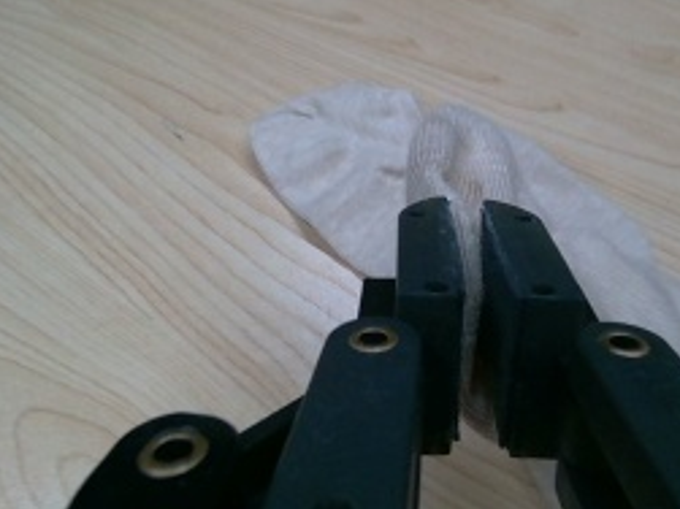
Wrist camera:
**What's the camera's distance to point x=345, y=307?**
I'd say 0.201 metres.

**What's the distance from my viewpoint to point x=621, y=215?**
0.203 metres, roughly.

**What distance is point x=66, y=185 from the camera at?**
I'd estimate 0.247 metres.

